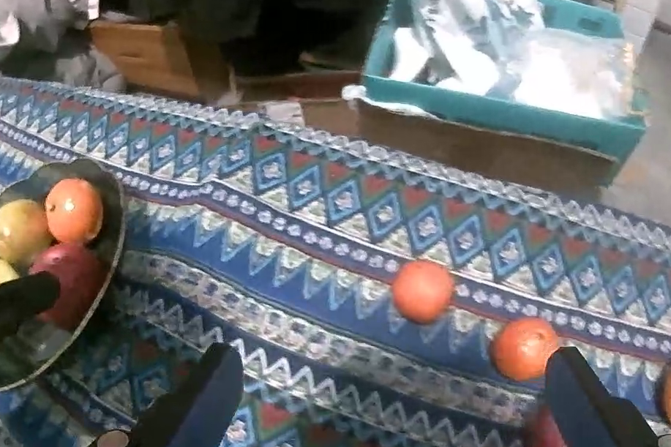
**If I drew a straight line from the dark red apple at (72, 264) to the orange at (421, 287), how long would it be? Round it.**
0.27 m

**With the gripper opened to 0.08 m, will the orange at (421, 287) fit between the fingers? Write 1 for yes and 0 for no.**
1

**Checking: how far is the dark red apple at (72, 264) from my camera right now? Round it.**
0.29 m

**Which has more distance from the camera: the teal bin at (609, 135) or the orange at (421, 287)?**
The teal bin

